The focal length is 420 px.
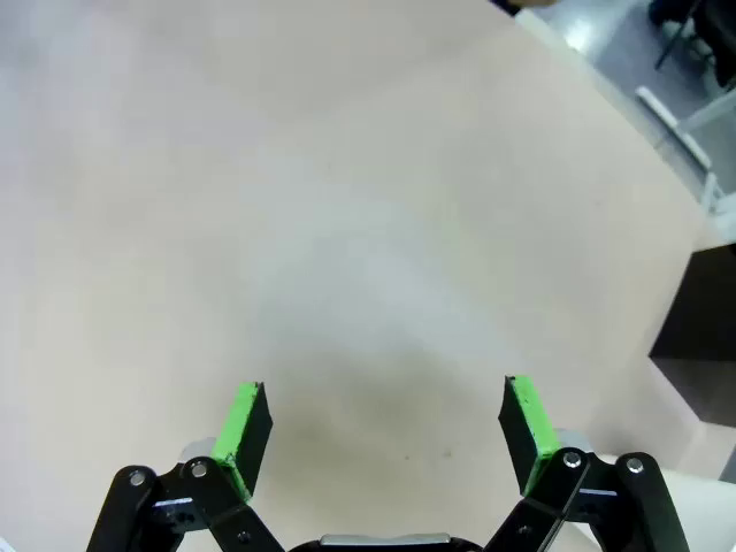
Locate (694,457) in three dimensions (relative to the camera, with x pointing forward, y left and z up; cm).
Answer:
(28.5, -30.8, -16.3)

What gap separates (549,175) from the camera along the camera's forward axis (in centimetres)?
28.2

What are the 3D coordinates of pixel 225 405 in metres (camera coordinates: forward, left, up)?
(0.238, 0.086, -0.073)

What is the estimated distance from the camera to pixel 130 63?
24.7 centimetres

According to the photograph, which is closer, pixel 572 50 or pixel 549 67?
pixel 549 67

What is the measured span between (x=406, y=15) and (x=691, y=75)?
2151 millimetres

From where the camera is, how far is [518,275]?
0.271m

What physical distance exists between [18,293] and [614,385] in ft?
1.452

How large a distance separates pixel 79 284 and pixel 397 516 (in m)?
0.258

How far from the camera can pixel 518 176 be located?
0.278 m

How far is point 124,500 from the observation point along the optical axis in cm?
7.5

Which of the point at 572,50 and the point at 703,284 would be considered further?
the point at 572,50

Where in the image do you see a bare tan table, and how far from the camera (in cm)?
(289, 173), 25.6 cm

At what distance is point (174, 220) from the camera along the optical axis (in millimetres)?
243

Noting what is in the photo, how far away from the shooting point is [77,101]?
9.40 inches

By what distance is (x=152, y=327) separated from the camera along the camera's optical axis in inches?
9.27

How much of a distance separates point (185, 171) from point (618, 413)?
0.357 meters

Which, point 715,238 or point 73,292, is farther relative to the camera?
point 715,238
